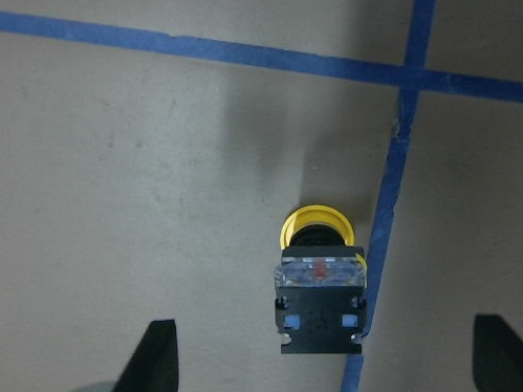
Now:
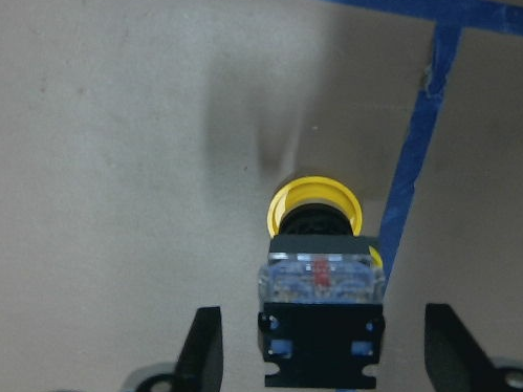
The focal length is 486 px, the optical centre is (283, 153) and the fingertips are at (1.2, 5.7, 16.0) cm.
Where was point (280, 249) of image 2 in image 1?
[290, 254]
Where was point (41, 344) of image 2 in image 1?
[97, 351]
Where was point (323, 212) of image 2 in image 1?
[322, 230]
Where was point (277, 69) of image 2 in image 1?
[284, 125]
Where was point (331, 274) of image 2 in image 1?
[327, 269]
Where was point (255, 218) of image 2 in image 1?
[270, 239]
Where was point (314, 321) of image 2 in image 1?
[313, 298]
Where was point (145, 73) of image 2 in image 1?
[186, 131]
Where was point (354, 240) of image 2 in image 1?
[345, 248]
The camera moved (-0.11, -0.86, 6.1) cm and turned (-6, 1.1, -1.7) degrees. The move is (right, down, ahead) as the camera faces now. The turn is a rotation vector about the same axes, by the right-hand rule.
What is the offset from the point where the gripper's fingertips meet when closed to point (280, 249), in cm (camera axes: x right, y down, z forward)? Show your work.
Match in image 1: (290, 254)
Lens distortion: small
Corrected for the turn = (290, 254) rotated by (6, -1.1, 1.7) degrees = (278, 202)
Disparity in y = 202 - 249 = -47 px
Pixels from centre = 202 - 153 = 49 px
Depth = (focal length * move down - pixels from centre * move ahead) / disparity = (486 * (-0.86) - 49 * 6.1) / (-47) = (-417.96 - 298.9) / (-47) = -716.86 / (-47) = 15.3 cm
Right of the camera = (x - centre x) * depth / focal length = (280 - 283) * 15.3 / 486 = -0.1 cm
Down from the camera = (y - centre y) * depth / focal length = (249 - 153) * 15.3 / 486 = 3.0 cm
Offset = (right, down, depth) - fingertips = (-0.1, 3.0, 15.3) - (1.2, 5.7, 16.0) = (-1.3, -2.7, -0.7) cm
Between the fingers? no
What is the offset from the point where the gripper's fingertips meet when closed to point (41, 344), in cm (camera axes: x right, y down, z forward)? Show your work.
Match in image 1: (97, 351)
Lens distortion: small
Corrected for the turn = (97, 351) rotated by (6, -1.1, 1.7) degrees = (88, 290)
Disparity in y = 290 - 344 = -54 px
Pixels from centre = 290 - 153 = 137 px
Depth = (focal length * move down - pixels from centre * move ahead) / disparity = (486 * (-0.86) - 137 * 6.1) / (-54) = (-417.96 - 835.7) / (-54) = -1253.66 / (-54) = 23.2 cm
Right of the camera = (x - centre x) * depth / focal length = (41 - 283) * 23.2 / 486 = -11.6 cm
Down from the camera = (y - centre y) * depth / focal length = (344 - 153) * 23.2 / 486 = 9.1 cm
Offset = (right, down, depth) - fingertips = (-11.6, 9.1, 23.2) - (1.2, 5.7, 16.0) = (-12.8, 3.4, 7.2) cm
Between the fingers? no
